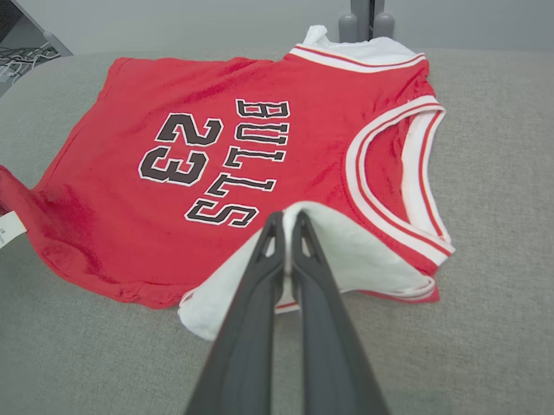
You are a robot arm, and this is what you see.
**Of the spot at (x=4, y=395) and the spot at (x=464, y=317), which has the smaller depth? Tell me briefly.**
The spot at (x=464, y=317) is the nearer one.

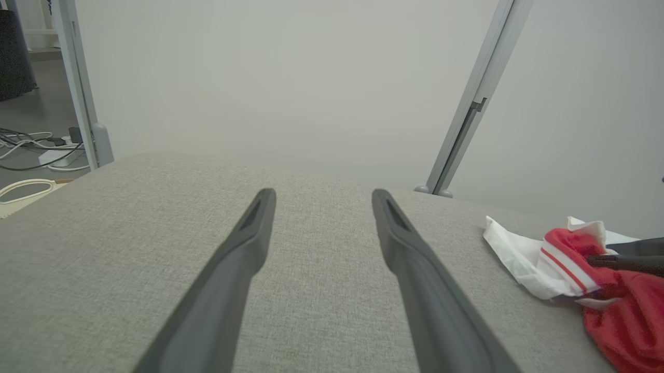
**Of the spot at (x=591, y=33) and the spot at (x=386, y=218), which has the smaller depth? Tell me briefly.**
The spot at (x=386, y=218) is the nearer one.

